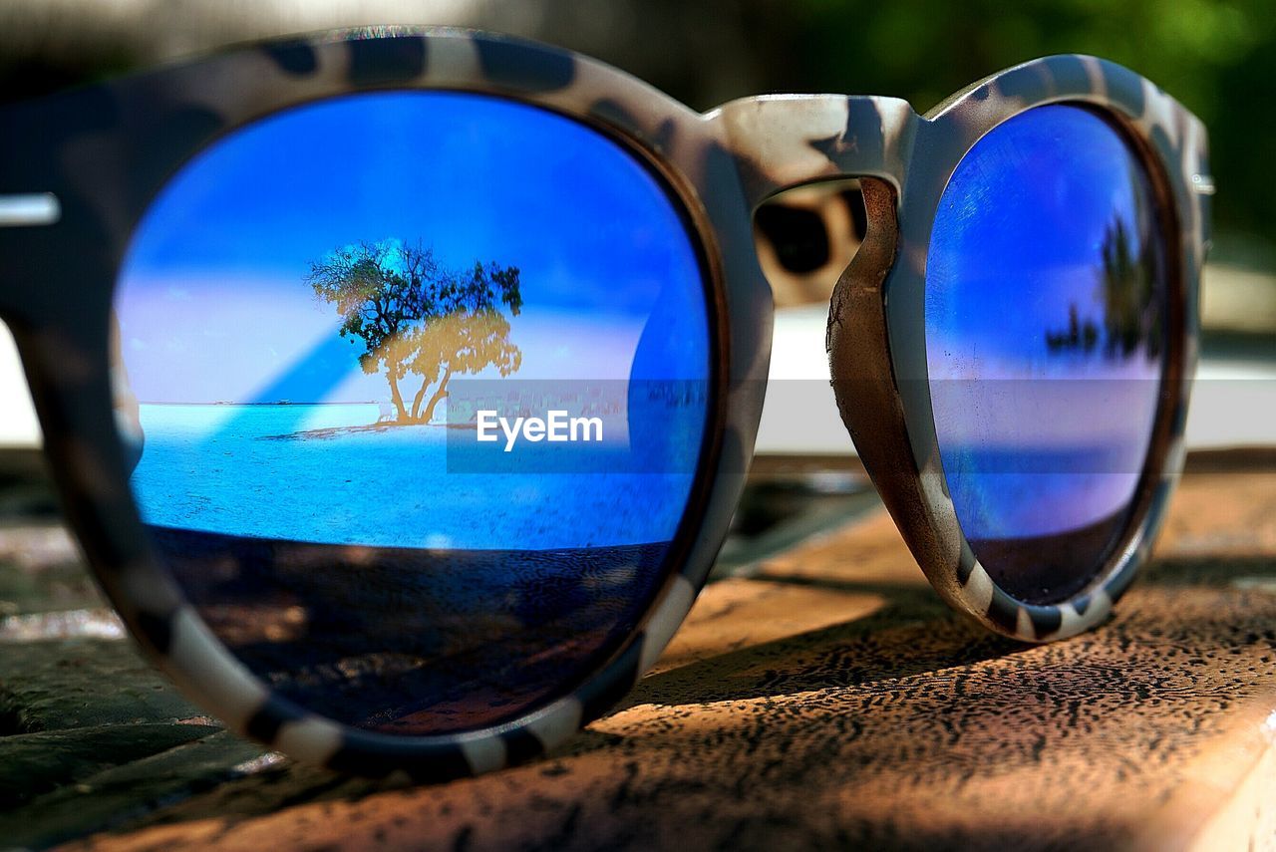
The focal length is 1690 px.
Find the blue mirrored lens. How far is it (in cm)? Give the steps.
Pixel: (416, 398)
Opposite edges: (391, 92), (442, 729)
Span in pixels = sqrt((442 - 391)**2 + (729 - 92)**2) = 639 px
Physical span ~ 4.6 cm
Depth = focal length * physical span / span in pixels = 1690 * 4.6 / 639 = 12.2 cm
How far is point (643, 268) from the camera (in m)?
0.128
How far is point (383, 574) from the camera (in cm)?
12.1
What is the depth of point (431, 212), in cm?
12.1
